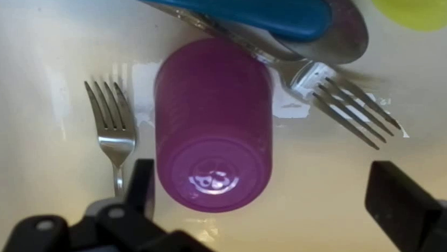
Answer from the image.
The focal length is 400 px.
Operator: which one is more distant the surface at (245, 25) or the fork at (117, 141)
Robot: The fork at (117, 141).
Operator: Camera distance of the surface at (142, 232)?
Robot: Roughly 10.2 centimetres.
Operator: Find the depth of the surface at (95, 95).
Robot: Roughly 25.2 centimetres.
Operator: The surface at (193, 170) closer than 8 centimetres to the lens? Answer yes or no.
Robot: No.
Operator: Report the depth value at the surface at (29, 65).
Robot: Roughly 23.8 centimetres.
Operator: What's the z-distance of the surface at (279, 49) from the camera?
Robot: Roughly 23.9 centimetres.
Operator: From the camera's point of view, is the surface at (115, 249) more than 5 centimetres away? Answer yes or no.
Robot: Yes.
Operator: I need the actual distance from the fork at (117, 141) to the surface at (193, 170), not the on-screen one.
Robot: Roughly 10.2 centimetres.
